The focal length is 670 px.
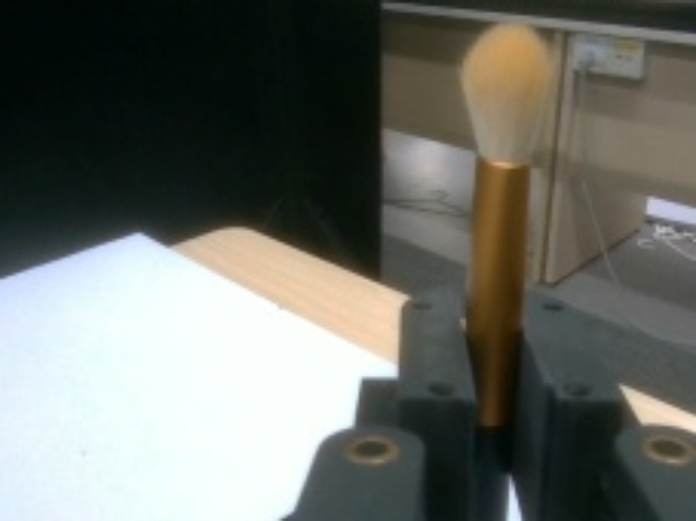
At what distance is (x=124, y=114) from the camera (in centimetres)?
124.6

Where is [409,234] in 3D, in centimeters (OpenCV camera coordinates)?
(21.1, -8.6, 224.0)

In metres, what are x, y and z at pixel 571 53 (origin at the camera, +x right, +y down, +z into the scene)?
(0.514, -0.474, 1.506)

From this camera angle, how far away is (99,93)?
120.6 cm

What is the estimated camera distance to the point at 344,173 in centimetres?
146.8

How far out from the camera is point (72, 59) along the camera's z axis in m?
1.15

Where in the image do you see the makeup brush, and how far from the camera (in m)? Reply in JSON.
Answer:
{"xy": [498, 219], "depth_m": 0.079}

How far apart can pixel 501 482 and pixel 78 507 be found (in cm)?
28.8

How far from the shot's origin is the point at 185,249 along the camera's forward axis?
23.60 inches

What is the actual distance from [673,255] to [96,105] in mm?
1622

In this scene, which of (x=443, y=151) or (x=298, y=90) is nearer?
(x=298, y=90)

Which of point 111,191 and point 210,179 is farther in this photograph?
point 210,179

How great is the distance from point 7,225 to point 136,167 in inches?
9.63

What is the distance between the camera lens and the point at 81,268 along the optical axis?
539 mm

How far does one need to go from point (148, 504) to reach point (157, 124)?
1.08 m

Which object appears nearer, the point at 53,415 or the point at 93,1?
the point at 53,415

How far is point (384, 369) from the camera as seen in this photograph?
15.86 inches

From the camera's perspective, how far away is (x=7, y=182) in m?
1.13
